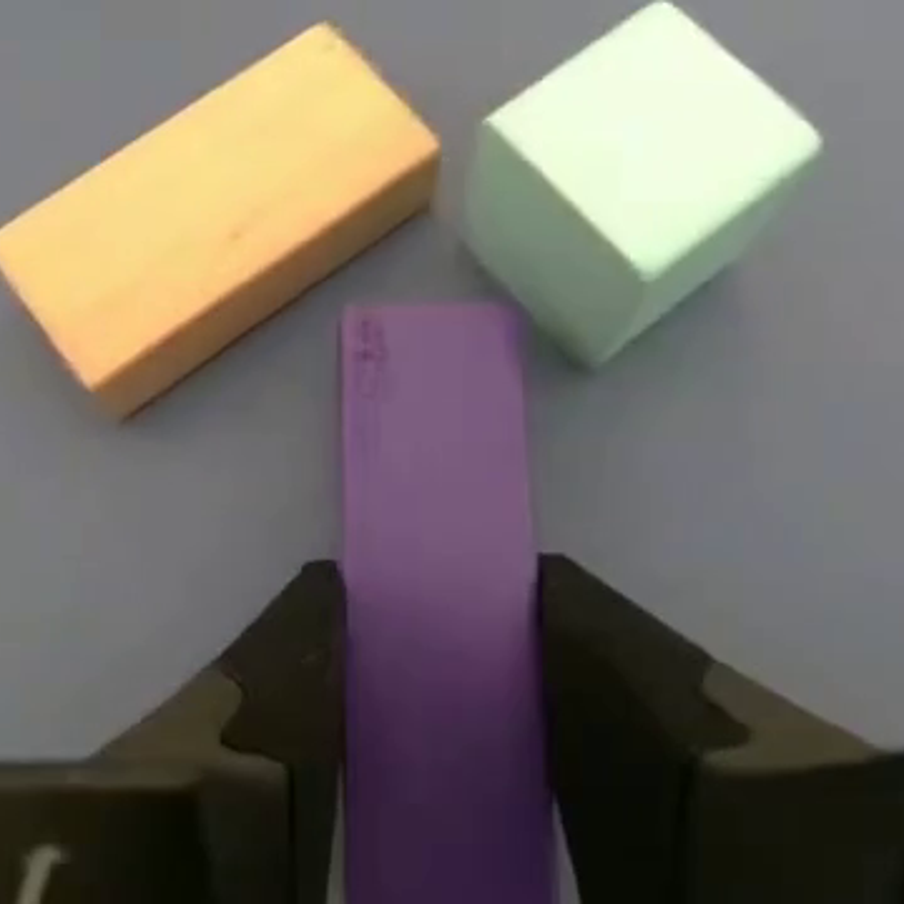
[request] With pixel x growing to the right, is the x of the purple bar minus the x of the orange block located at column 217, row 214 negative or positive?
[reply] Positive
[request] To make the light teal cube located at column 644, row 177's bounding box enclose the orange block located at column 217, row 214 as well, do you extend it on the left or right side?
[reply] Left
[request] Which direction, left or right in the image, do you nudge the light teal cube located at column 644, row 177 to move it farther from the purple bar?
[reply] Right
